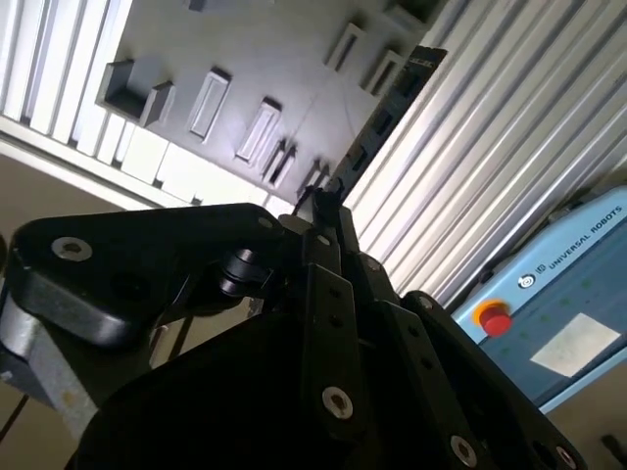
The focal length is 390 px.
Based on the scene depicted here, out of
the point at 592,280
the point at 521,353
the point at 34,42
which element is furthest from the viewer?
the point at 521,353

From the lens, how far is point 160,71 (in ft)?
1.028

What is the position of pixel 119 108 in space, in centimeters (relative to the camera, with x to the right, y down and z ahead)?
(-14.8, -9.7, 29.5)

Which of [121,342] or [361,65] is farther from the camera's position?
[361,65]

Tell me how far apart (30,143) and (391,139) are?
0.326 m

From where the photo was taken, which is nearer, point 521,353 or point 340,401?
point 340,401

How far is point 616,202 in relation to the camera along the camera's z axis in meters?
0.346

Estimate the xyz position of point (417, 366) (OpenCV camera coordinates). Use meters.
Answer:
(0.021, 0.027, 0.077)

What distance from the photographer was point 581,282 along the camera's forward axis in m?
0.395

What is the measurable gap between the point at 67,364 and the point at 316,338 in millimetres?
42

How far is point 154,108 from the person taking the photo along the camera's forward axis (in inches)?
11.78

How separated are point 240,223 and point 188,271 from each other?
0.020m

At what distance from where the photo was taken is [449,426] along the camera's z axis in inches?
2.58

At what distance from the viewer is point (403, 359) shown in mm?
79

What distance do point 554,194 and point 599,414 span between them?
2126mm

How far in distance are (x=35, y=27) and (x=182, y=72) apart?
0.385 ft

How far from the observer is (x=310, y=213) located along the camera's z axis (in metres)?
0.147

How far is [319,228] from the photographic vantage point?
0.430 ft

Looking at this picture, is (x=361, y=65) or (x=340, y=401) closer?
(x=340, y=401)

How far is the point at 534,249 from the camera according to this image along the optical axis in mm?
367

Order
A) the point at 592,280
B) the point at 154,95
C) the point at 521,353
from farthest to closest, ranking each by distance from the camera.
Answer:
1. the point at 521,353
2. the point at 592,280
3. the point at 154,95

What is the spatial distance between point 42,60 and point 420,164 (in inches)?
13.24

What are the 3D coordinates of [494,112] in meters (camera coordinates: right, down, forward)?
(0.163, -0.110, 0.345)
